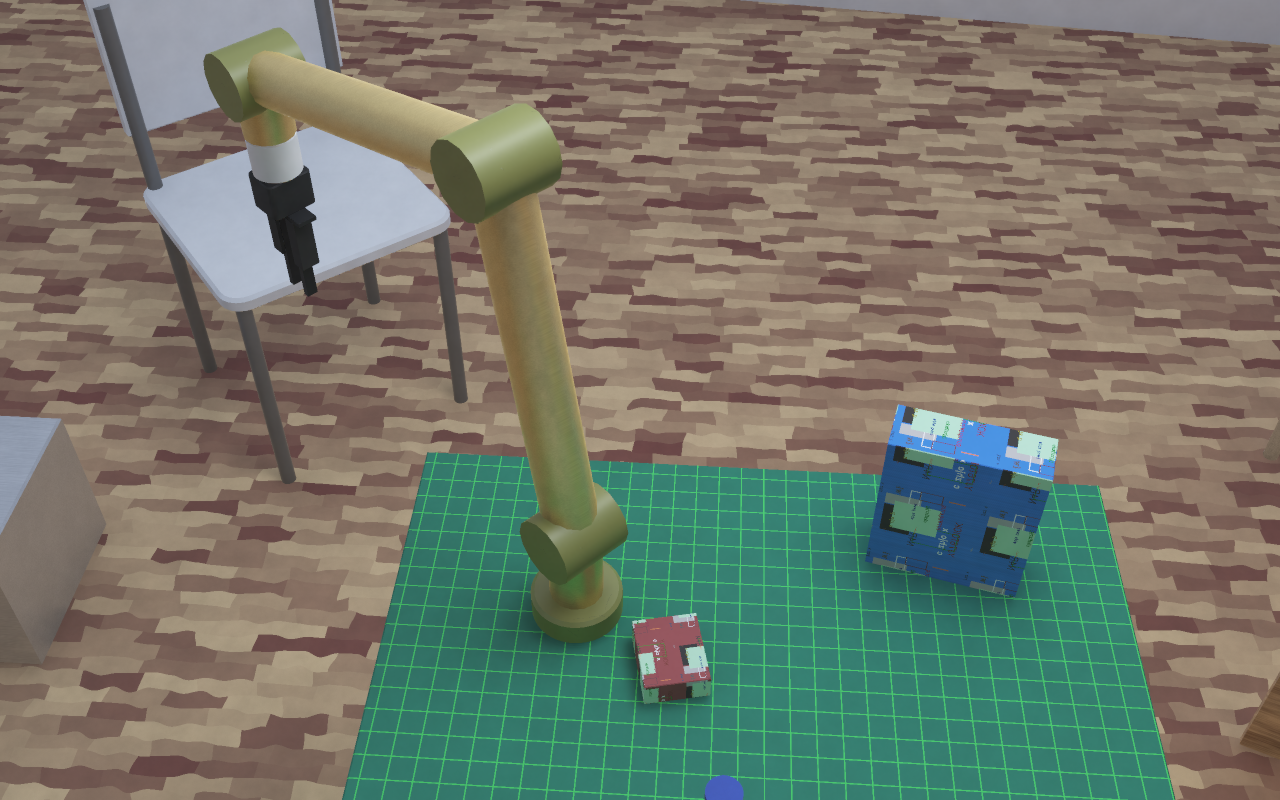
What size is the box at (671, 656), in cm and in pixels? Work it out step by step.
Actual size ≈ 8.8 cm
Endpoints: (666, 617), (677, 699)
Size in the image = sqrt((677 - 666)^2 + (699 - 617)^2) = 83 px
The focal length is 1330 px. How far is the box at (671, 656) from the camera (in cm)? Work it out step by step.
Depth = focal length * actual size / size in the image = 1330 * 8.8 / 83 = 141.0 cm
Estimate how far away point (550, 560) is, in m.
1.330
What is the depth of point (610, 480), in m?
1.577
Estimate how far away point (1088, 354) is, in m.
2.816
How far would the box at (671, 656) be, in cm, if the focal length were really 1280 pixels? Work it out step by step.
Depth = focal length * actual size / size in the image = 1280 * 8.8 / 83 = 135.7 cm
